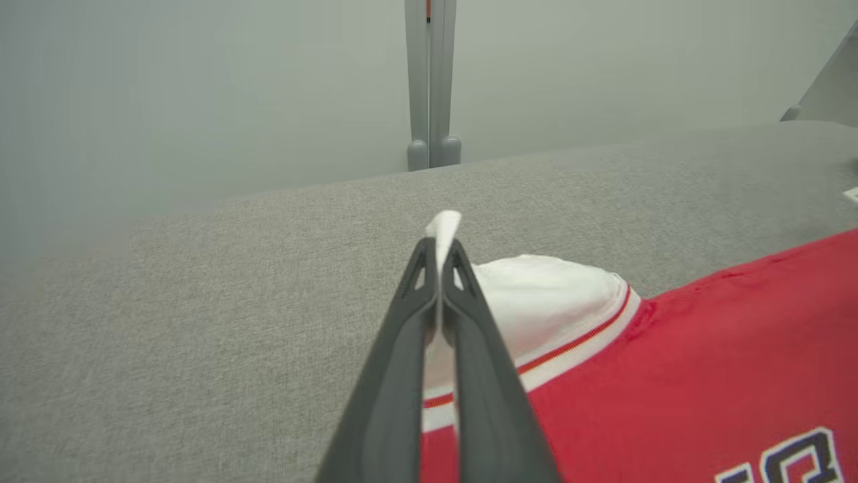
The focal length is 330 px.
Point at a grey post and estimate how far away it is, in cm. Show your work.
Location: (436, 81)
Edge pixels: (408, 85), (451, 84)
Size in pixels = √((451 − 408)² + (85 − 84)²) = 43 px
True size ≈ 7.3 cm
Depth = focal length × true size / size in pixels = 330 × 7.3 / 43 = 56.0 cm
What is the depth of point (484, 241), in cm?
23.6
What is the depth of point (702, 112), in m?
0.722
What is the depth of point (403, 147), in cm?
61.0
